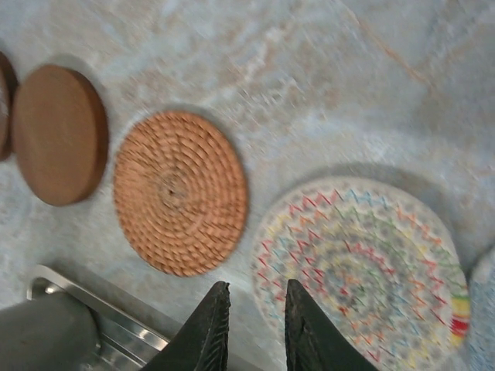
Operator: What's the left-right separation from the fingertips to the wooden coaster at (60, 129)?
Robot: 0.148 meters left
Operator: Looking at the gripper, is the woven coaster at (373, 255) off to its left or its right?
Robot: right
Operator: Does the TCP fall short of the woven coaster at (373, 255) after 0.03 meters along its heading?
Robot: yes
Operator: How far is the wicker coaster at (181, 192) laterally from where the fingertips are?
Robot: 0.047 meters left
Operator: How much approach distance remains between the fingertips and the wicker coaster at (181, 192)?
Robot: 0.099 meters
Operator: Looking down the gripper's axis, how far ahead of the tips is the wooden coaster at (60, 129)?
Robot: 0.152 meters
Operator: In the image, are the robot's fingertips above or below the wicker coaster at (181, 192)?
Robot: below
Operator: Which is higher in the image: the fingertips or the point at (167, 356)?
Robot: the fingertips
